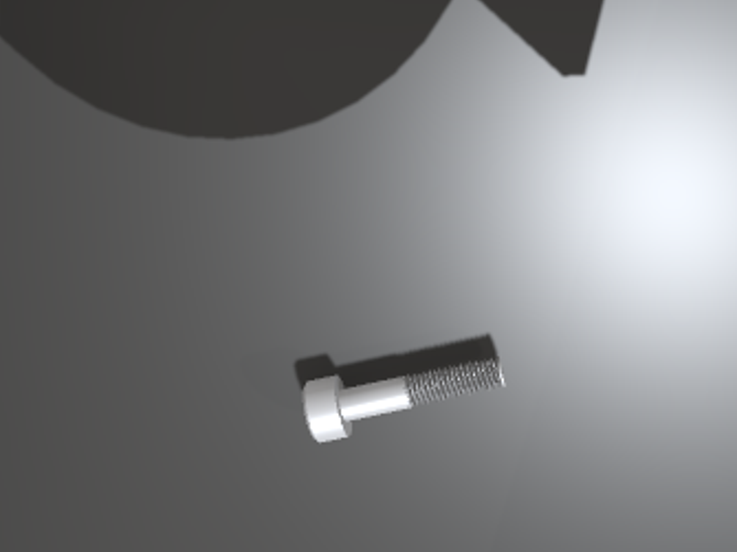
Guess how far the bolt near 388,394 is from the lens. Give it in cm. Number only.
19.9
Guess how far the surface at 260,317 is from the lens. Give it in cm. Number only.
20.3
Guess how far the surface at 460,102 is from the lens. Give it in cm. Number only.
18.5
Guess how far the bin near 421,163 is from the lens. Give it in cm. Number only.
18.9
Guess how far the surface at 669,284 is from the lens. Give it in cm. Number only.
19.6
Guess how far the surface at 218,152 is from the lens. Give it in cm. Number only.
19.0
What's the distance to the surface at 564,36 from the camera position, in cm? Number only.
17.9
